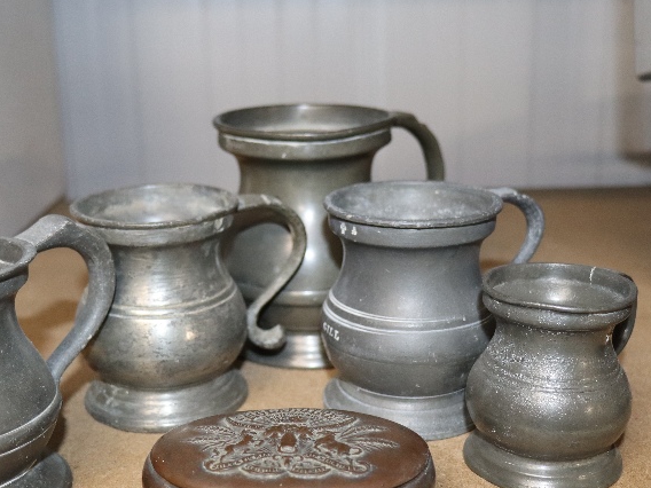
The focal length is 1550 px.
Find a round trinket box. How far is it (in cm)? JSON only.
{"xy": [288, 480], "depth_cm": 44.2}
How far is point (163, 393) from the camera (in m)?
0.532
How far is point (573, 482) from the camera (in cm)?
47.5
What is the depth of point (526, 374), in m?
0.467
